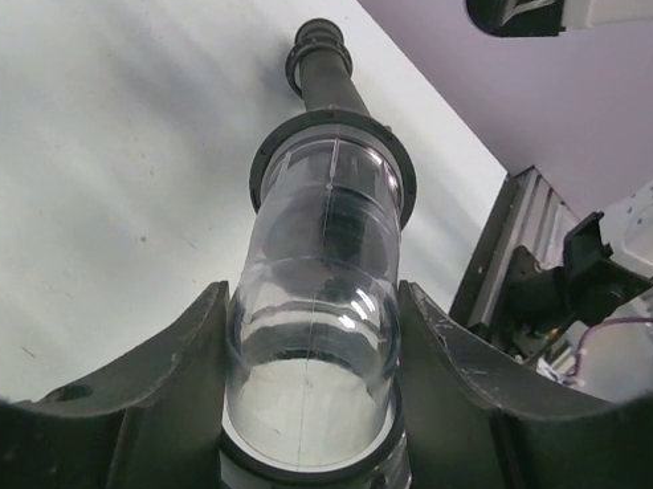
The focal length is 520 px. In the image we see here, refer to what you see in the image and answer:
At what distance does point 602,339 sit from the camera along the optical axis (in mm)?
710

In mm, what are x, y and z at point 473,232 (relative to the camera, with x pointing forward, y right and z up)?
(636, 180, 15)

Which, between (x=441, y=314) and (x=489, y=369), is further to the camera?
(x=441, y=314)

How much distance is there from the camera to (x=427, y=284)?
1.757ft

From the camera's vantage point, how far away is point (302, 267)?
0.134 metres

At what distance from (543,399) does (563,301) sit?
1.717 ft

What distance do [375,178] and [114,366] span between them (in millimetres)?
123

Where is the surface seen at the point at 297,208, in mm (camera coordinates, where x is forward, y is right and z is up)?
(160, -9, 11)

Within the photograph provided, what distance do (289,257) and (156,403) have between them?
0.072 m

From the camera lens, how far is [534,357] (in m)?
0.565

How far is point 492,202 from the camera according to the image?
2.290 feet

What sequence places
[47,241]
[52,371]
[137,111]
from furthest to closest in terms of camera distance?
[137,111]
[47,241]
[52,371]

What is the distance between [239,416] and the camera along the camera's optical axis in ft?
0.395

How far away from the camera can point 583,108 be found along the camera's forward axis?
2.444 ft

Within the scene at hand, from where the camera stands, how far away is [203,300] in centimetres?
12.9

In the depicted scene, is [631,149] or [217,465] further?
[631,149]

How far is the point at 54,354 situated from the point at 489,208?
54.9cm

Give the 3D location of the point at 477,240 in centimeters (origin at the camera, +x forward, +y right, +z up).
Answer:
(63.3, 18.4, 0.5)

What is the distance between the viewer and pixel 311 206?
6.31 inches

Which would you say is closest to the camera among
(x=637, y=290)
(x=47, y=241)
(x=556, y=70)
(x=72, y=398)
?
(x=72, y=398)

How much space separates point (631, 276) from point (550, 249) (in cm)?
25.3

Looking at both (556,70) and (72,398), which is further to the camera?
(556,70)

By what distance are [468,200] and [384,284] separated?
0.549 metres
